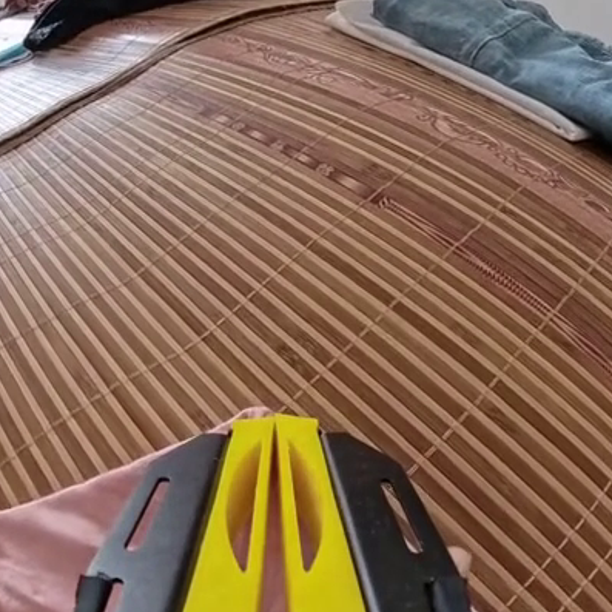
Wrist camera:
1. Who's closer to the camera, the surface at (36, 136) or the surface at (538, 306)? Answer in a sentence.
The surface at (538, 306) is the nearer one.
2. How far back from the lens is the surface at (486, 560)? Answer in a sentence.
It's about 244 mm away.
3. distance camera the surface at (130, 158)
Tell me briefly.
Close to 535 mm.
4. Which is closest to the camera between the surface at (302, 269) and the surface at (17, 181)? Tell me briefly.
Going with the surface at (302, 269).
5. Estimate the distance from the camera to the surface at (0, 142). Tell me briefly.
Around 609 mm.
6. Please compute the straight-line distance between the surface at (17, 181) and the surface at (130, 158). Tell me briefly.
Around 171 mm, point to point.
